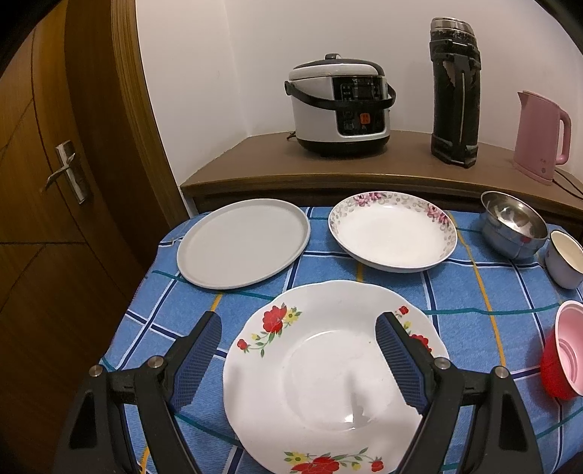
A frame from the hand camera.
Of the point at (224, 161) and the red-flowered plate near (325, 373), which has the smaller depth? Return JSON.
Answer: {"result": "red-flowered plate near (325, 373)"}
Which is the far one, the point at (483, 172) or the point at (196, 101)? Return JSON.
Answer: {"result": "point at (196, 101)"}
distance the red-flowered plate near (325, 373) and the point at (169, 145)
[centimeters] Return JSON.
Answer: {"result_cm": 48.2}
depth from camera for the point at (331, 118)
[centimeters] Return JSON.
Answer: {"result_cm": 38.0}
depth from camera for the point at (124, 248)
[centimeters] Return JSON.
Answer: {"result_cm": 50.8}
